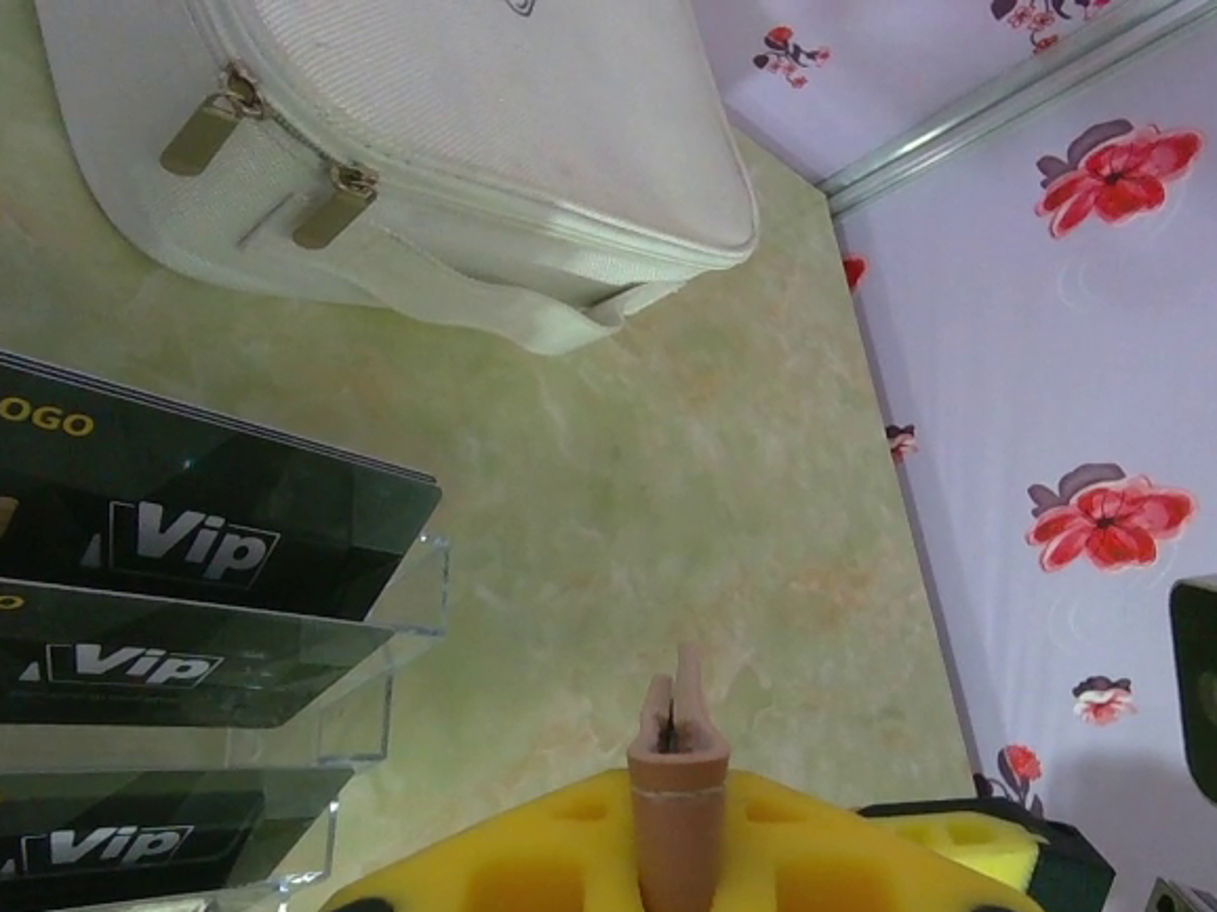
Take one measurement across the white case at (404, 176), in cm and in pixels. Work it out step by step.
Actual span ≈ 26.0 cm
Endpoints: (87, 176), (746, 176)
Apparent span = 746 - 87 = 659 px
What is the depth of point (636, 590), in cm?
39.3
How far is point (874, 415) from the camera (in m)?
0.697
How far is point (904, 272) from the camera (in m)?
0.764
